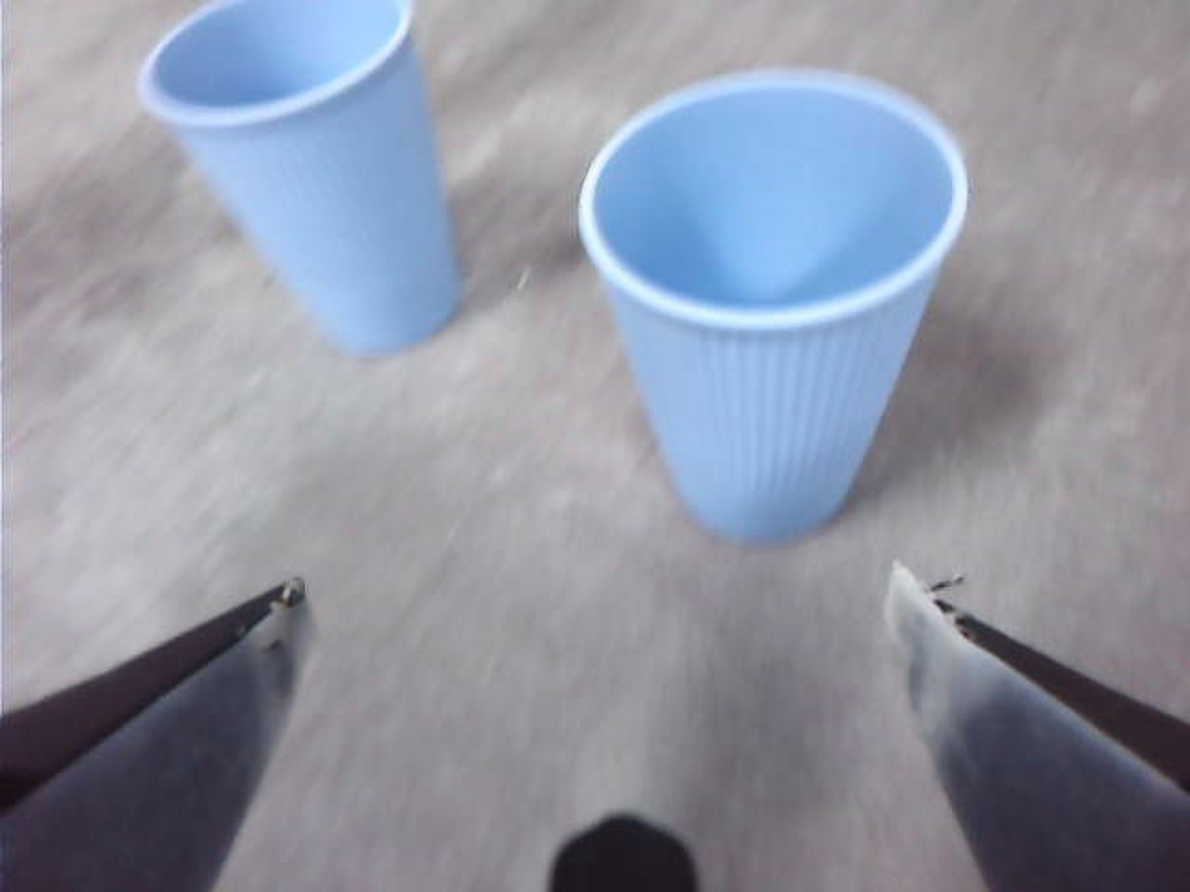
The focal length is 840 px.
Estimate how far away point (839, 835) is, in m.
0.202
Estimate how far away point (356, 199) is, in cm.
25.7
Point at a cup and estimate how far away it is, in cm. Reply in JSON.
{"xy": [770, 218], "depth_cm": 23.2}
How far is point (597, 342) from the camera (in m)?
0.312
